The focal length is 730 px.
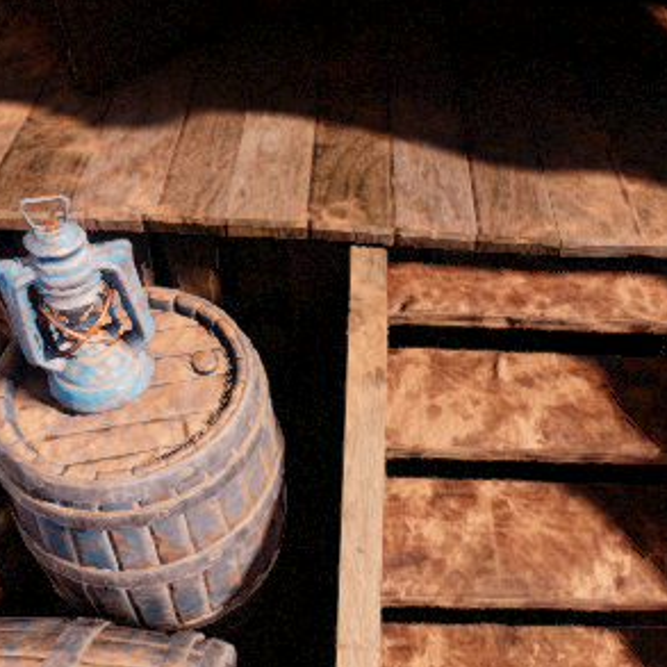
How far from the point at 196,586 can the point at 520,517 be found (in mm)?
928

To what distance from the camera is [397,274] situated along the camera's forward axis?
225 cm

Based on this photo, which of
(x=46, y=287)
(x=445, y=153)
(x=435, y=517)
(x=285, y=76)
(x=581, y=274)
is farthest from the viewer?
(x=285, y=76)

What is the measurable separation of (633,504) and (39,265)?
1.74 meters

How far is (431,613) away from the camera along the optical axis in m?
2.35

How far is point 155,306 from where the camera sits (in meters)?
1.94

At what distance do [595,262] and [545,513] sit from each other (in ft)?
2.68

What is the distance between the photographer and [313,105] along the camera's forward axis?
2.58 m

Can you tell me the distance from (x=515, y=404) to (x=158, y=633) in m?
1.16

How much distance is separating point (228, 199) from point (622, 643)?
1733 mm

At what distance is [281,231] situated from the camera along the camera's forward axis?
218 cm

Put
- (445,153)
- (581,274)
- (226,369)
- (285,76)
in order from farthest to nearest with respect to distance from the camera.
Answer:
1. (285,76)
2. (445,153)
3. (581,274)
4. (226,369)

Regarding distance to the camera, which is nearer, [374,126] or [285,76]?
[374,126]

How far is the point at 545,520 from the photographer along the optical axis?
2088 mm

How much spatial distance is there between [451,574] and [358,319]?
751mm

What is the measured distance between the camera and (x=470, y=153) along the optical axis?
2445 mm

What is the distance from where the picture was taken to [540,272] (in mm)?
2270

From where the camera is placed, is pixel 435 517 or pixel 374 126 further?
pixel 374 126

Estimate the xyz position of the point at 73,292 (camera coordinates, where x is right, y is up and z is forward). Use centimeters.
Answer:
(-51, 8, 149)

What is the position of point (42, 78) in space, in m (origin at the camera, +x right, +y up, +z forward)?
(-1.02, 0.90, 2.69)

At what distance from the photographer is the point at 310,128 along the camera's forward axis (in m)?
2.49

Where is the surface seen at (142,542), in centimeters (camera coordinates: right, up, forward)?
(-43, -48, 169)

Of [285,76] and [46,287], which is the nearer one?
[46,287]
